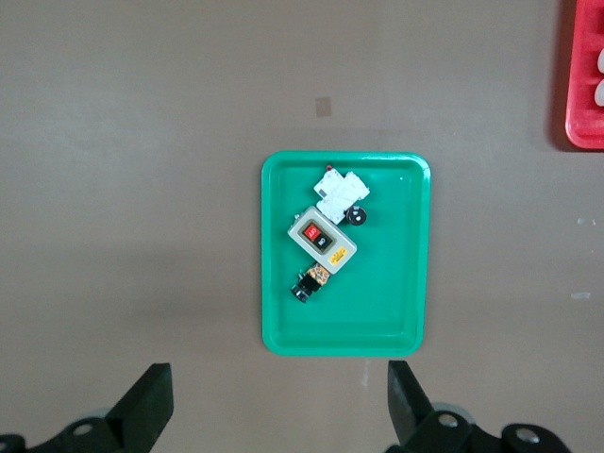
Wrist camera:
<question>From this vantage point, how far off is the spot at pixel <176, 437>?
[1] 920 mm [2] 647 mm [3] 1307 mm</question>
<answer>[2]</answer>
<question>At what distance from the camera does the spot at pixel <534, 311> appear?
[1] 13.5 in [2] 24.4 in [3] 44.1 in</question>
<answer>[2]</answer>
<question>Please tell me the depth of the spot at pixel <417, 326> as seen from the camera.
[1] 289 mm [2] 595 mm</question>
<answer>[2]</answer>
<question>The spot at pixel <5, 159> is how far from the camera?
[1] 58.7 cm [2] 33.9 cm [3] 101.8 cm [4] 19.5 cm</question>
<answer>[1]</answer>
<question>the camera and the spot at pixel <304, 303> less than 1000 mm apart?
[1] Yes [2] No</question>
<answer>[1]</answer>
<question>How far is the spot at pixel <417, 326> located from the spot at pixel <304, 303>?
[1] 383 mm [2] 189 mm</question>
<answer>[2]</answer>
